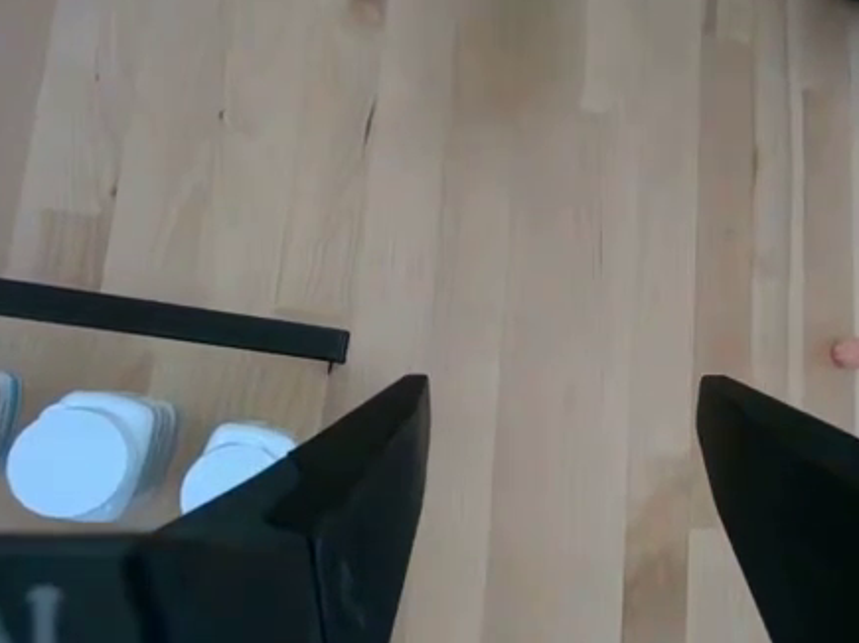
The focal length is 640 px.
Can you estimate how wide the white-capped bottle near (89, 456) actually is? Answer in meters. 0.049 m
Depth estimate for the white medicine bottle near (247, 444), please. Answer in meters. 0.251 m
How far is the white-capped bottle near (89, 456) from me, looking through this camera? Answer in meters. 0.233 m
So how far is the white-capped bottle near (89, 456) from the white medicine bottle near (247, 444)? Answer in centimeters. 5.5 cm
